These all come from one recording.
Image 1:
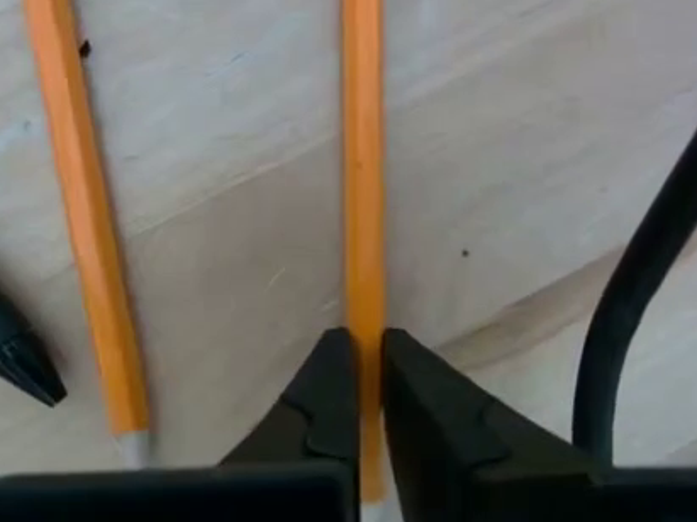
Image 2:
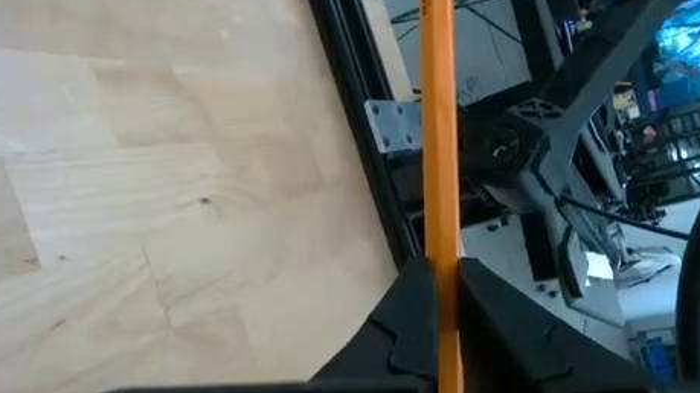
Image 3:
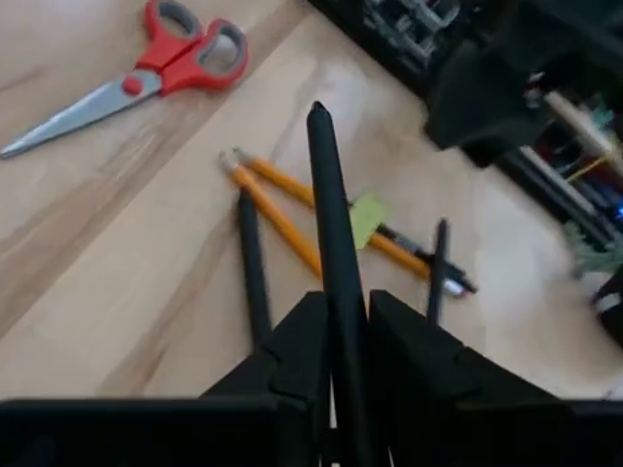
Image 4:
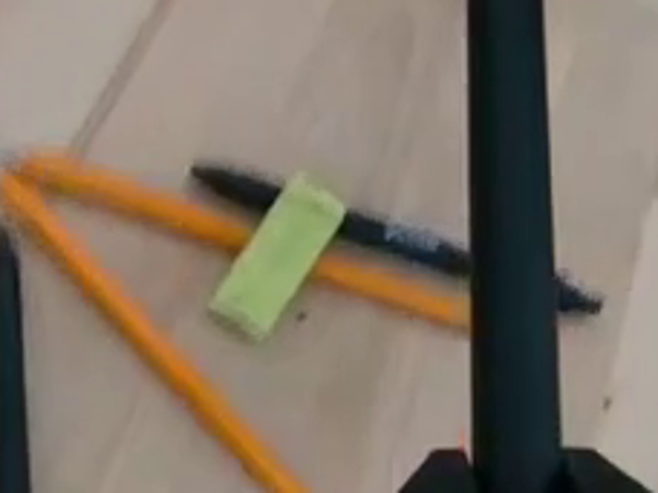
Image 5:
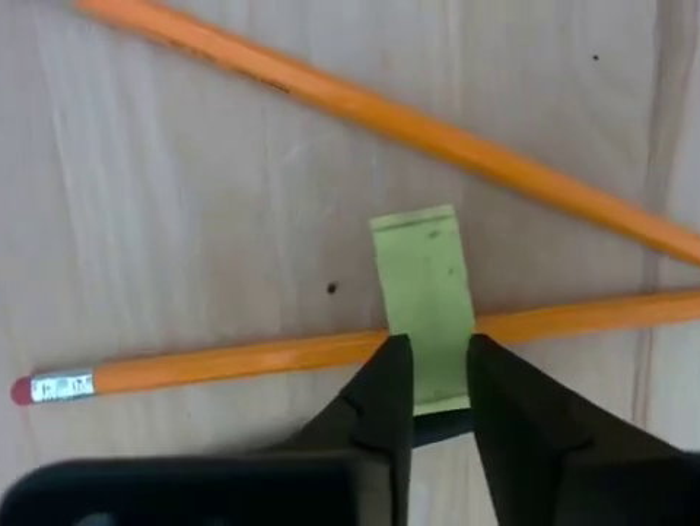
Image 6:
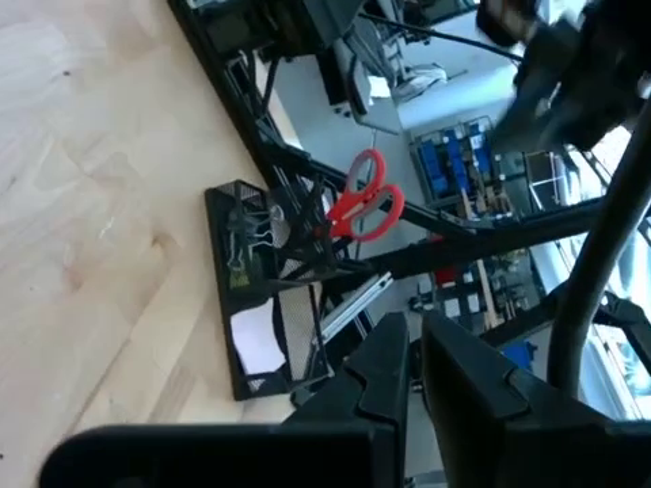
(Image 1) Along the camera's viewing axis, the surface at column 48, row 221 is 8.7 cm out.
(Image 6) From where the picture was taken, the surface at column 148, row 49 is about 41.9 cm away.
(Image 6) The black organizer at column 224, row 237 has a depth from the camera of 43.3 cm.
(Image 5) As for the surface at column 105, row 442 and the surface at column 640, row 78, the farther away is the surface at column 105, row 442.
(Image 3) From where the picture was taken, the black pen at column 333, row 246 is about 12.1 cm away.
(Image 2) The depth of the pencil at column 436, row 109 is 10.0 cm.
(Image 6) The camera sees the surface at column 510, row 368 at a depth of 7.0 cm.
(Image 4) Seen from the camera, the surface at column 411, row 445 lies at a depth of 28.4 cm.
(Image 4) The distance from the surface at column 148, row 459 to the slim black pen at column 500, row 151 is 18.3 cm.
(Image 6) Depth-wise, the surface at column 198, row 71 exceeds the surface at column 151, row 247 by 13.3 cm.
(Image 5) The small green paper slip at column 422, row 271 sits 10.4 cm from the camera.
